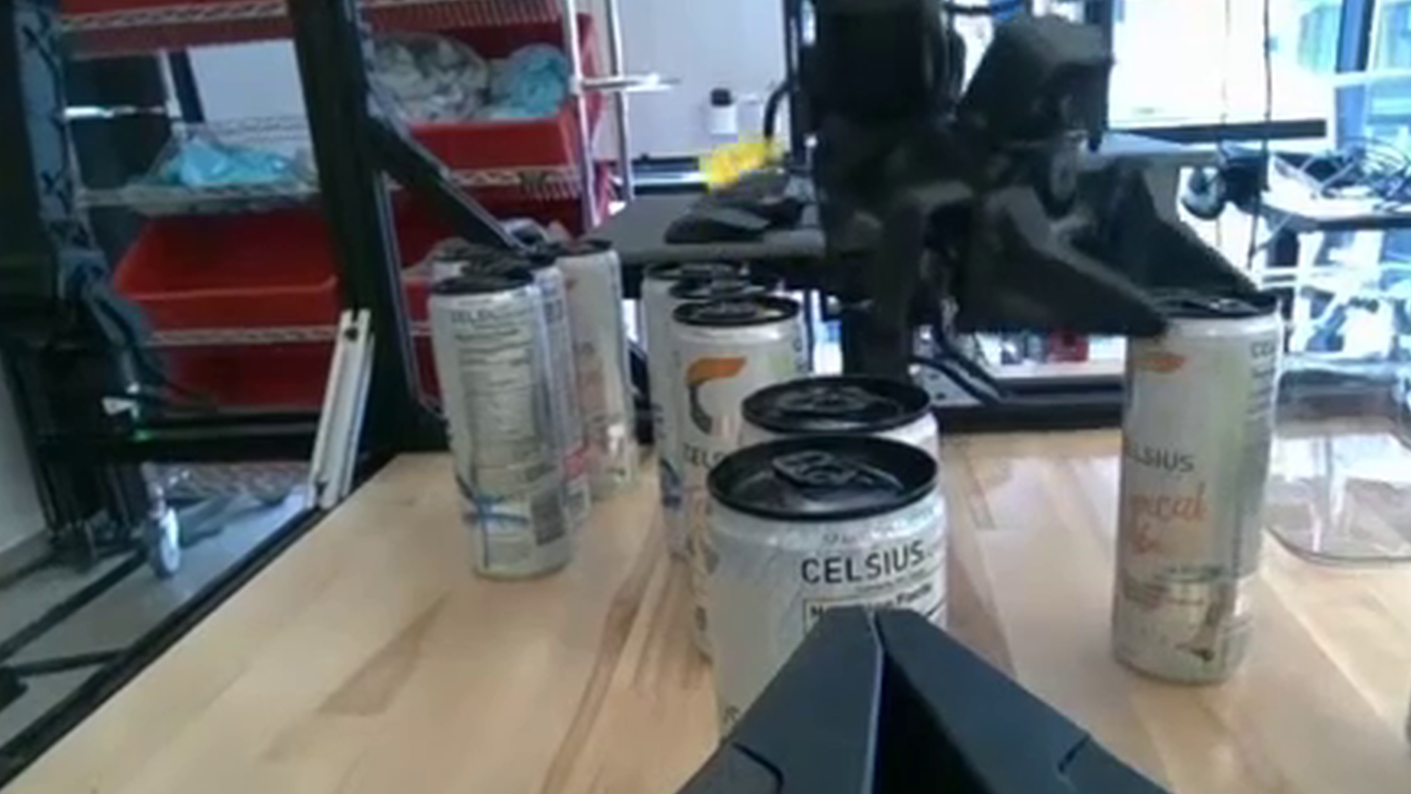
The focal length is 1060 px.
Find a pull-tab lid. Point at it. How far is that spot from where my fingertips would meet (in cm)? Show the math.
Where the fingertips would meet: at (888, 655), depth ≈ 10.9 cm
Pull-tab lid: at (817, 479), depth ≈ 22.8 cm
Ahead = object depth - fingertip depth = 22.8 - 10.9 = 11.9 cm
Right of the fingertips ≈ -0.4 cm
Down from the fingertips ≈ -1.7 cm
Distance = √(ahead² + right² + down²) = √(11.9² + (-0.4)² + (-1.7)²) = 12.0 cm
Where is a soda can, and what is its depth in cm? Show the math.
Location: (1201, 372)
Edges: (1119, 479), (1261, 491)
Size in the image = √((1261 - 1119)² + (491 - 479)²) = 143 px
Physical size ≈ 5.3 cm
Distance = focal length · physical size / size in the image = 1060 · 5.3 / 143 = 39.3 cm
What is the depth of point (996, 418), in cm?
76.4
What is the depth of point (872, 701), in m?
0.08
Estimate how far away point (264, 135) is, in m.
3.10
